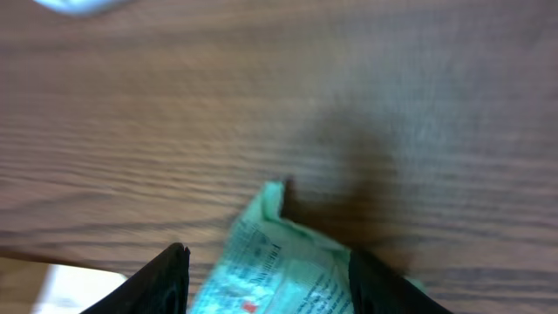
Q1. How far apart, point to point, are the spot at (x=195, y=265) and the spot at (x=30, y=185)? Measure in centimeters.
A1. About 12.6 cm.

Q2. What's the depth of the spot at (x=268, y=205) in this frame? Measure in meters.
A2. 0.119 m.

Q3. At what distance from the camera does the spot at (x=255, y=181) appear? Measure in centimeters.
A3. I'd say 13.8 cm.

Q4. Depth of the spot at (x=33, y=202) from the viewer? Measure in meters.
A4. Looks like 0.179 m.

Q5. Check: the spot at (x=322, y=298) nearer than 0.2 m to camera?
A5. Yes

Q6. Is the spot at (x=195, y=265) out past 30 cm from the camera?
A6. No

